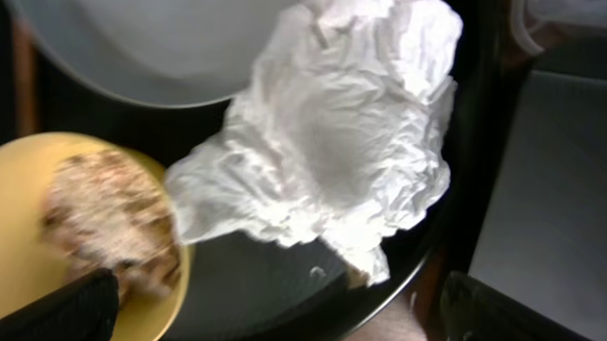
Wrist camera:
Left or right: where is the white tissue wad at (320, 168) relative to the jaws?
right
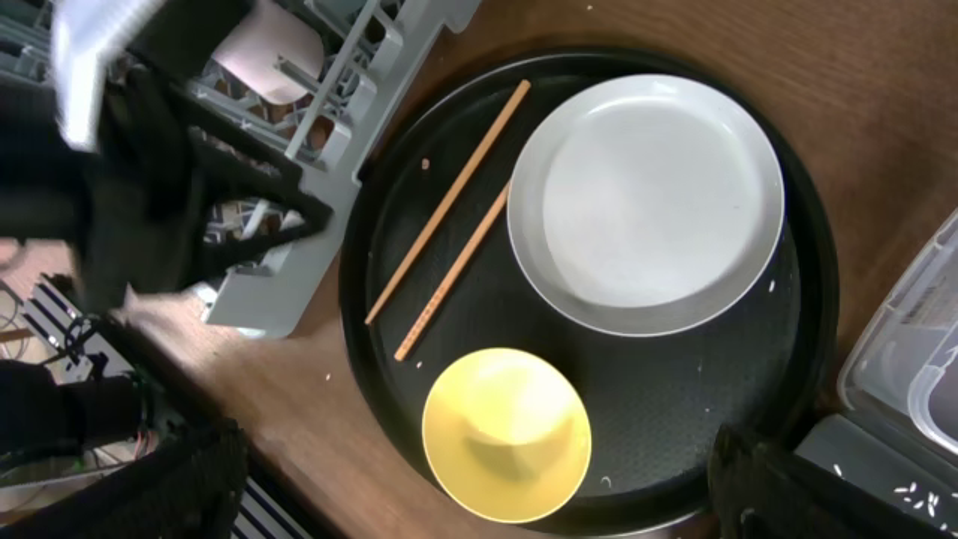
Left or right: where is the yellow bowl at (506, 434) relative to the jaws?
right
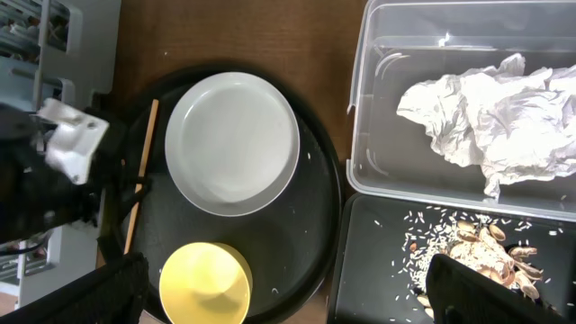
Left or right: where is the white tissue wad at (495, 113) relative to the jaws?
right
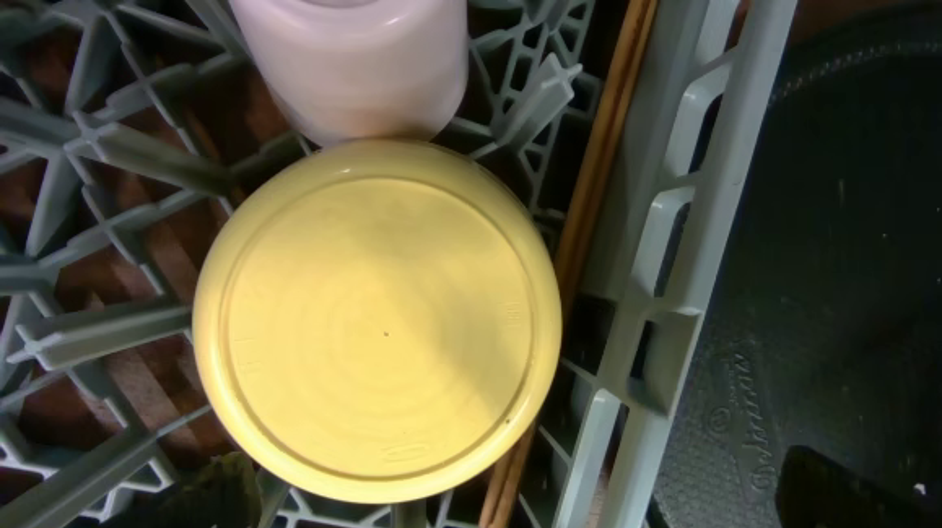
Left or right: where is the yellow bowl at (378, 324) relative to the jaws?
left
